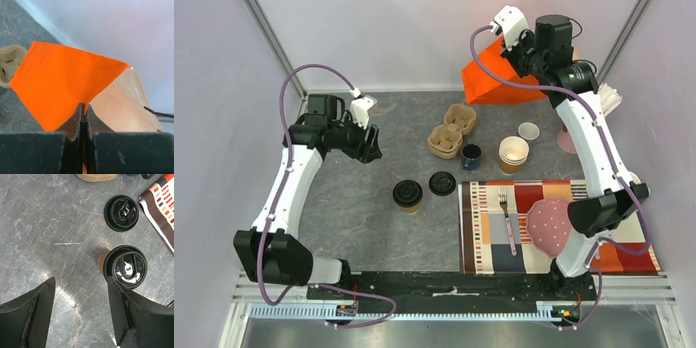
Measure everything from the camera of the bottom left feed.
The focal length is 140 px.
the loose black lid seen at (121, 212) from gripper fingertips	250 mm
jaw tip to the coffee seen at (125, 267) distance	137 mm
